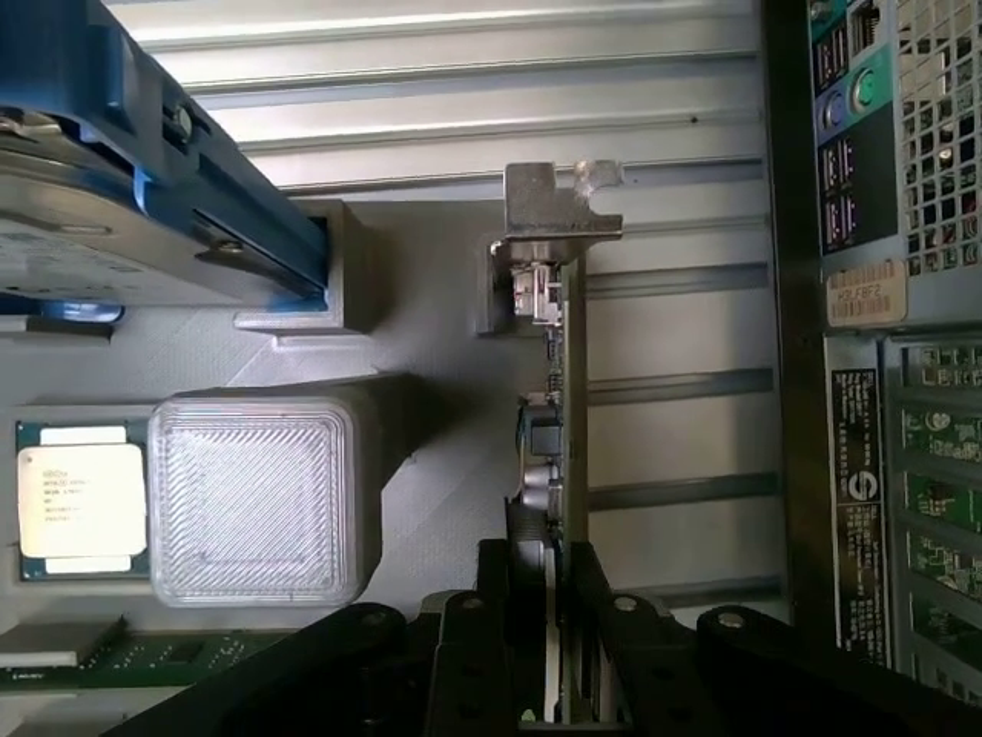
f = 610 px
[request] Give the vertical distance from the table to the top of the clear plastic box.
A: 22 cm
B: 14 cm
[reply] B
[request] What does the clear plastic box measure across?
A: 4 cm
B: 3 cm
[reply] B
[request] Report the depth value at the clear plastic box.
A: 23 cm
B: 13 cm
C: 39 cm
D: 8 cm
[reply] D
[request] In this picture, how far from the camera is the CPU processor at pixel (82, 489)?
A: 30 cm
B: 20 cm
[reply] B
